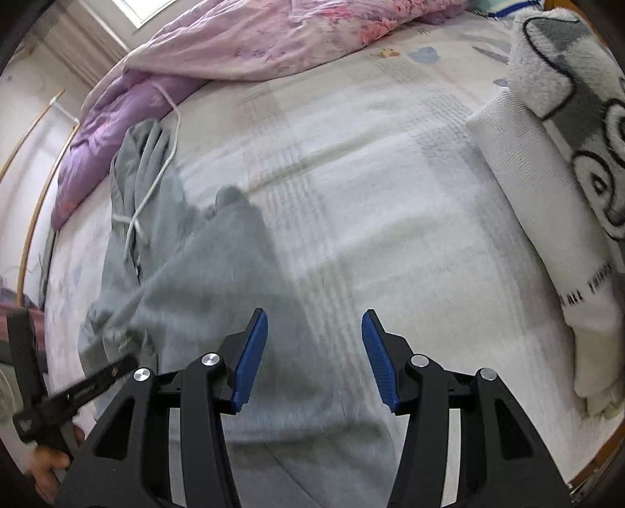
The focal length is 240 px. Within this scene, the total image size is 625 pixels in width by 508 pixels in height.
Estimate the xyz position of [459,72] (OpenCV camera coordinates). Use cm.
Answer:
(22.6, -27.7, 23.4)

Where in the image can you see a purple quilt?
[242, 43]

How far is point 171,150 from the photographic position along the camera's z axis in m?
0.326

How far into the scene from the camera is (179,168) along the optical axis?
0.985 feet

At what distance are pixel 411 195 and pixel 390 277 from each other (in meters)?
0.077

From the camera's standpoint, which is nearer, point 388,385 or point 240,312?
point 388,385

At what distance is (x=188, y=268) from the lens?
211 millimetres

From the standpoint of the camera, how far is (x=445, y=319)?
0.156m

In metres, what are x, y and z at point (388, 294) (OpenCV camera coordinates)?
(0.059, 0.031, 0.174)

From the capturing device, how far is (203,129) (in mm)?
317

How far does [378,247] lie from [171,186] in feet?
0.937

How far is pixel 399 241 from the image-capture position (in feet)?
0.609

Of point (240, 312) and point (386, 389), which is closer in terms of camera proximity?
point (386, 389)

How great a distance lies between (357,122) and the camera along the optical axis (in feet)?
0.788

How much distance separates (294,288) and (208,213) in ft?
0.449

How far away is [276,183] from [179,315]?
16.4cm

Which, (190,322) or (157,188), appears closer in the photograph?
(190,322)

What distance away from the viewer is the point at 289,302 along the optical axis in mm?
192

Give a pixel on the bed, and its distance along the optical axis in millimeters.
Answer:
(391, 203), 199 millimeters
